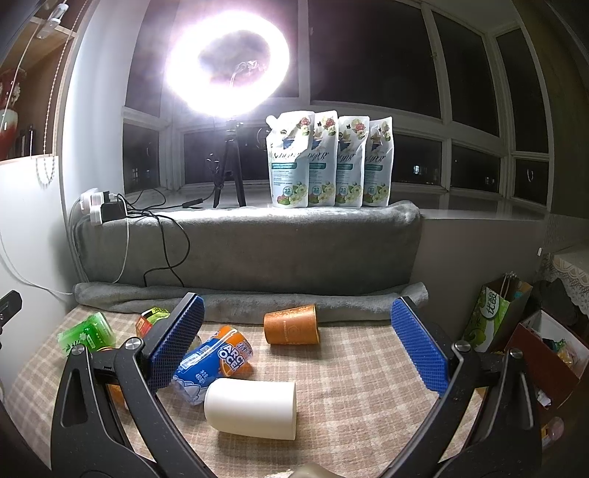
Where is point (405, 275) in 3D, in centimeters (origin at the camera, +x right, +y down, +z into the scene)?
(23.7, 9.3, 44.6)

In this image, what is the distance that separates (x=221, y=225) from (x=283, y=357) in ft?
0.836

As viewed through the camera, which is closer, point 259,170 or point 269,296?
point 269,296

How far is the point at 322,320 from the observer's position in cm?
40.2

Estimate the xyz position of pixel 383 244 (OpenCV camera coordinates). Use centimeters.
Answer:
(17.3, 2.4, 42.3)

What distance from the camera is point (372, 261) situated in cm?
43.2

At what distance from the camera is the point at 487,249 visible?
446 mm

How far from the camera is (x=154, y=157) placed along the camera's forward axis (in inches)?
38.11

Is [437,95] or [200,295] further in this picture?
[437,95]

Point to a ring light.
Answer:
(226, 62)

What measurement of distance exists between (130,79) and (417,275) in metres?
1.200

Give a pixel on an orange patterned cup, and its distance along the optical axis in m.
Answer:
[292, 328], 0.327 m

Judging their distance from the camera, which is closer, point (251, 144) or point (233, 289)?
point (233, 289)

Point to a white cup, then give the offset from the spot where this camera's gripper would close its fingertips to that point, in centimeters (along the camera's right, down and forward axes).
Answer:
[252, 408], offset (-4.4, 13.9, 4.3)

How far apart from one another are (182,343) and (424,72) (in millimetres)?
1643

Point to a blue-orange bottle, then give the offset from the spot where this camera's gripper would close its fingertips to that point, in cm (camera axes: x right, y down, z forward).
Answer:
(215,359), offset (-10.5, 12.9, 12.0)

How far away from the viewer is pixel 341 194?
52.7 centimetres

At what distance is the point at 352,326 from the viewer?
0.393 meters

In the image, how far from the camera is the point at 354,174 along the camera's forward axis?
0.506 meters

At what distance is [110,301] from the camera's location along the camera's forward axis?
1.223 ft

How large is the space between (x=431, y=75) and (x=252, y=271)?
155.3 cm

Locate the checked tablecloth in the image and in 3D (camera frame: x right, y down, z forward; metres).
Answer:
(350, 367), at (0.084, 0.208, 0.296)

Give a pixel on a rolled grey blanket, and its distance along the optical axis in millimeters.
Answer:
(257, 298), 408 millimeters
